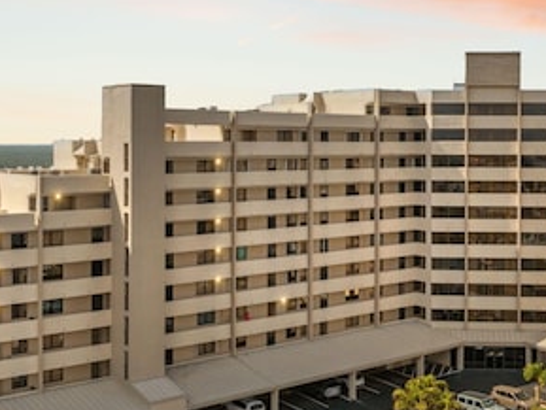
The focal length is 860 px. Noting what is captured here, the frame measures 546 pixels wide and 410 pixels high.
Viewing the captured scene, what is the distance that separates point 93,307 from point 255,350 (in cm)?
1608

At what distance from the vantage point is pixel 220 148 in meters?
78.4

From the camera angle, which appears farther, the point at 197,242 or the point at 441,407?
the point at 197,242

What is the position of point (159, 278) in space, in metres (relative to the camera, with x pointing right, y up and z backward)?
(-9.16, -5.99, -73.90)

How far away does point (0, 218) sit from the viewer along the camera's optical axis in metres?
68.5

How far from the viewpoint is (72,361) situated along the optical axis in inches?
2829

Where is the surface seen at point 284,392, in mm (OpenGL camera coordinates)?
(1221, -17088, -81263)

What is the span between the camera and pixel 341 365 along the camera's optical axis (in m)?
79.2

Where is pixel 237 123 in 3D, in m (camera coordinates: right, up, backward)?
(-3.17, 7.43, -79.38)

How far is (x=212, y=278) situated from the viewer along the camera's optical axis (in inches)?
3094

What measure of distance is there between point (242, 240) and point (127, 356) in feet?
48.4

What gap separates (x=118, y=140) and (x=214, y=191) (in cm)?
1021

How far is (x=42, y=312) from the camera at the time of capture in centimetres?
7058

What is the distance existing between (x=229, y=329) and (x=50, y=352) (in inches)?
627

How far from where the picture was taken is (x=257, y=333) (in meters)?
81.7

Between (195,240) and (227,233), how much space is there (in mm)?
3376

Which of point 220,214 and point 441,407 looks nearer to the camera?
point 441,407

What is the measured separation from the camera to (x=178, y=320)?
7750 cm

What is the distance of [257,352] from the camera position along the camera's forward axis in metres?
81.0

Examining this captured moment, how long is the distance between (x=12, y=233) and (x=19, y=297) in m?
4.90
